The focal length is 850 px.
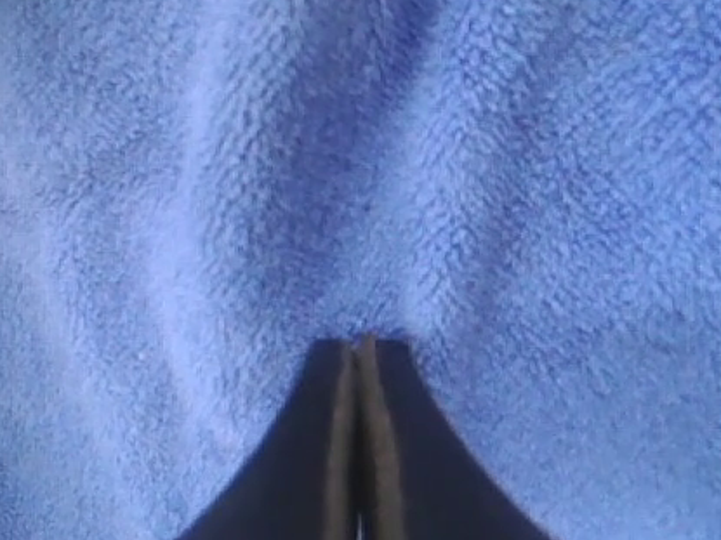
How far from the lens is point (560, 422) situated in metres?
0.117

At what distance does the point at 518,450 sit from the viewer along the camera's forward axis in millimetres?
119

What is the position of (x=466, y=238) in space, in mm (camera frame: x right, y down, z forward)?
(14, -4, 109)

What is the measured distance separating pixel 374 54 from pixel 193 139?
2.6cm

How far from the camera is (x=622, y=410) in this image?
4.52 inches

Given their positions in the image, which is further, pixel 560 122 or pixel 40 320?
pixel 40 320

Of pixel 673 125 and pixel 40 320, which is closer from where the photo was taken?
pixel 673 125

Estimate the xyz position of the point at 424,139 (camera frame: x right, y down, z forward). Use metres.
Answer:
(0.008, -0.016, 0.106)

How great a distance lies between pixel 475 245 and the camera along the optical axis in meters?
0.110

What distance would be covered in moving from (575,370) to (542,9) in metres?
0.047

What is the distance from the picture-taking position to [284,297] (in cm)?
11.5

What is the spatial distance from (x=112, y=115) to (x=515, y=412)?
67 millimetres

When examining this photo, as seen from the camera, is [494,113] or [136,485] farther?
[136,485]

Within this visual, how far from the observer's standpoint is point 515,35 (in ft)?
0.323

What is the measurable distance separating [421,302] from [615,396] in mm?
28

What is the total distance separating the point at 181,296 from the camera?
0.392 ft

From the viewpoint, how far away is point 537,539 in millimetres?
75

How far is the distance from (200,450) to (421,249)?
0.046 m

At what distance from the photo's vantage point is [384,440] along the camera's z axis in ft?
0.300

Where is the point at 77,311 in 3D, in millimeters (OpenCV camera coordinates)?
(-42, 6, 128)

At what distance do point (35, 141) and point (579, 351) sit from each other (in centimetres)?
7.9
